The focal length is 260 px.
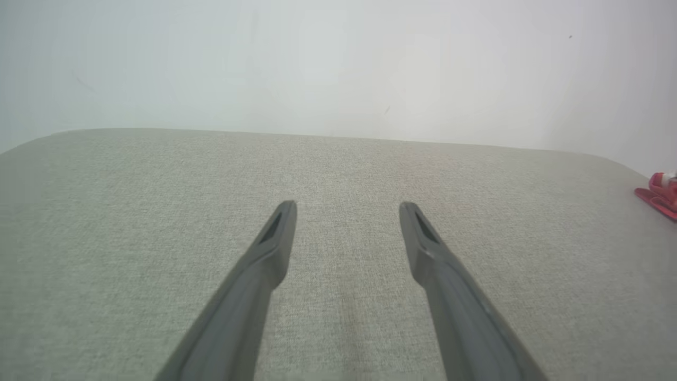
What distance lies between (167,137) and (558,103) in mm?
846

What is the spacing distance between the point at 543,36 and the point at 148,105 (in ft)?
2.72

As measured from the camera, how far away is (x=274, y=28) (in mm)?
455

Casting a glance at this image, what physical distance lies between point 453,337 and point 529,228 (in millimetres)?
244

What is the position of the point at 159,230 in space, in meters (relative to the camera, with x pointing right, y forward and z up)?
(-0.141, 0.195, -0.024)

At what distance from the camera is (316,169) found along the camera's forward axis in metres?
0.29

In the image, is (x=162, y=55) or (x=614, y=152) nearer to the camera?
(x=162, y=55)

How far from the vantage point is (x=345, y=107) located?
1.823ft

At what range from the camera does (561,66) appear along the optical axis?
0.57m

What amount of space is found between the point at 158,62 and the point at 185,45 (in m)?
0.06

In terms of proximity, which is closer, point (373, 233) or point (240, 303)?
point (240, 303)

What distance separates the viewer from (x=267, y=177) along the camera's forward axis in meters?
0.27

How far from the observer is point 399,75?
0.53m

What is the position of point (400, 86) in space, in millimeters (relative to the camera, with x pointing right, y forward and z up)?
(128, 548, 245)

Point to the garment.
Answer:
(661,193)

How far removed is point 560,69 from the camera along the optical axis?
1.881ft

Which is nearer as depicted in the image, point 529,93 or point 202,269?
point 202,269

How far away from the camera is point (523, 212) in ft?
0.88
